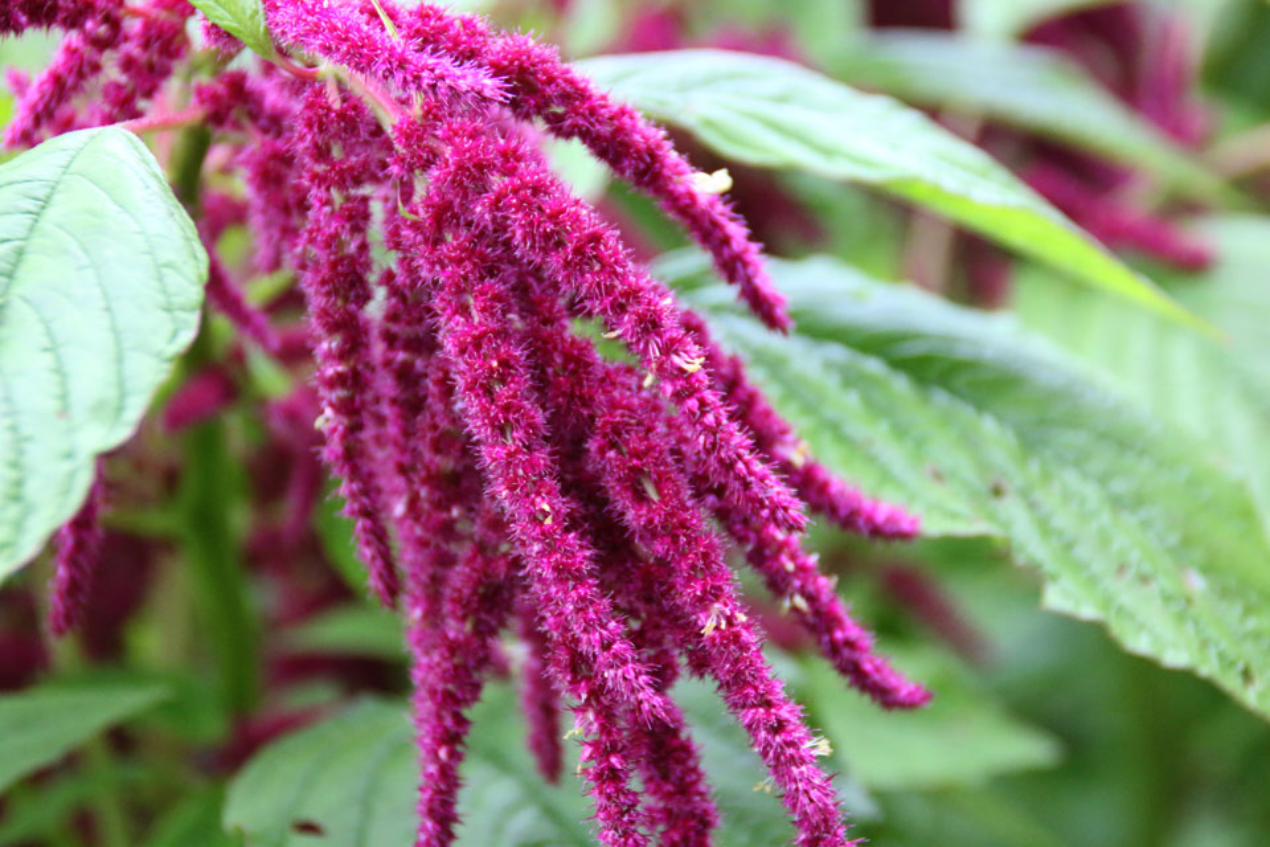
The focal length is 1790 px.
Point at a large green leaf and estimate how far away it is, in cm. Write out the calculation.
Pixel: (859, 151)
Opposite edges: (584, 61), (1187, 315)
Size in the image = √((1187 − 584)² + (315 − 61)²) = 654 px
Real size ≈ 18.7 cm
Distance = focal length × real size ÷ size in the image = 1790 × 18.7 ÷ 654 = 51.2 cm
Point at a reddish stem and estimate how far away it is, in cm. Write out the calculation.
Pixel: (166, 121)
Opposite edges: (121, 127), (207, 114)
Size in the image = √((207 − 121)² + (127 − 114)²) = 87 px
Real size ≈ 2.1 cm
Distance = focal length × real size ÷ size in the image = 1790 × 2.1 ÷ 87 = 43.2 cm
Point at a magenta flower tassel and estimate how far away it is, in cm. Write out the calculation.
Pixel: (343, 320)
Opposite edges: (319, 90), (382, 602)
Size in the image = √((382 − 319)² + (602 − 90)²) = 516 px
Real size ≈ 11.4 cm
Distance = focal length × real size ÷ size in the image = 1790 × 11.4 ÷ 516 = 39.5 cm
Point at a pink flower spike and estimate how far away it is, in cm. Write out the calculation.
Pixel: (610, 299)
Opposite edges: (451, 125), (804, 522)
Size in the image = √((804 − 451)² + (522 − 125)²) = 531 px
Real size ≈ 11.4 cm
Distance = focal length × real size ÷ size in the image = 1790 × 11.4 ÷ 531 = 38.4 cm
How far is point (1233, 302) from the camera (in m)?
0.73
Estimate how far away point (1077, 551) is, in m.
0.50
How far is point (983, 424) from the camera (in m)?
0.54
